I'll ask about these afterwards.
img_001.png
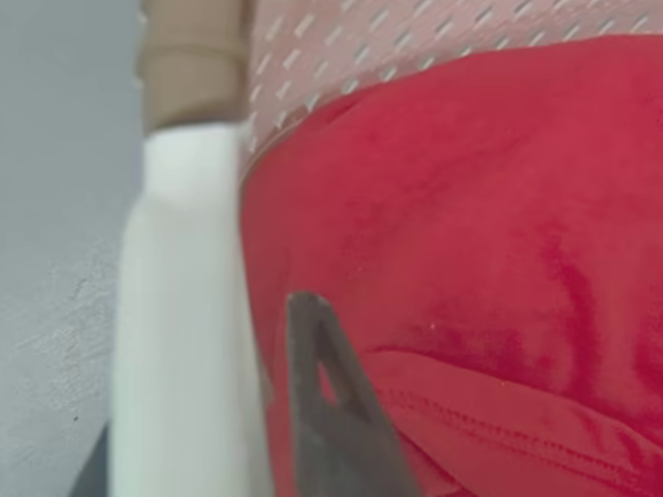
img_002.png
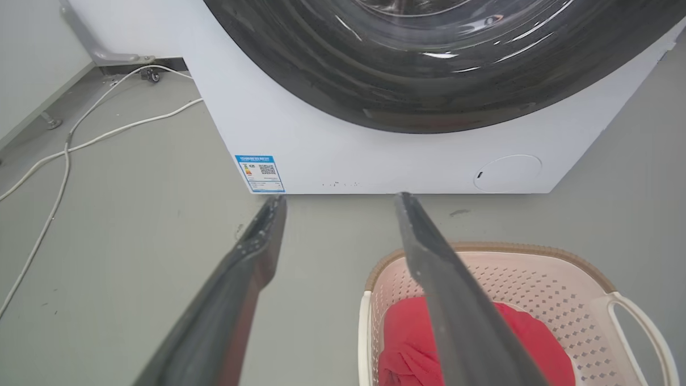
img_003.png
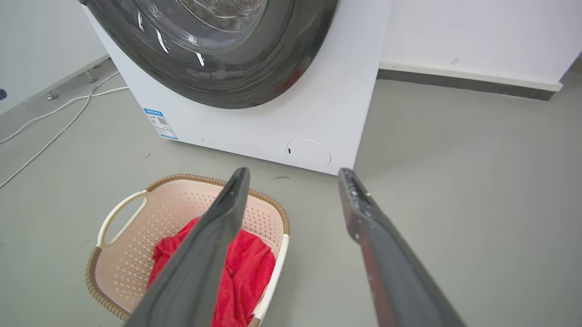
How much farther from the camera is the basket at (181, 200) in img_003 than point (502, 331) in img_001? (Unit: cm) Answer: 27.7 centimeters.
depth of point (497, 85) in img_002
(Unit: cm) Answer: Approx. 32.0 centimeters.
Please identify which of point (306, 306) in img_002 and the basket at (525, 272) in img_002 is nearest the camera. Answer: The basket at (525, 272) in img_002.
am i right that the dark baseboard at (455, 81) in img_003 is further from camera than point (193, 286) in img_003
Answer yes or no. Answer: Yes.
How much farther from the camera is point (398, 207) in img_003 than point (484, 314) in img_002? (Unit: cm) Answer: 49.8 centimeters.
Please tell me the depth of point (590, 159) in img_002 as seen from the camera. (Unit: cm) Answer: Approx. 63.9 centimeters.
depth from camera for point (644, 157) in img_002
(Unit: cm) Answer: Approx. 63.4 centimeters.
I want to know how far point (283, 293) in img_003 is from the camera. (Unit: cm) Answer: Approx. 44.3 centimeters.
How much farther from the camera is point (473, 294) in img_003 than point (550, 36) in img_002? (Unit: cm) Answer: 13.5 centimeters.
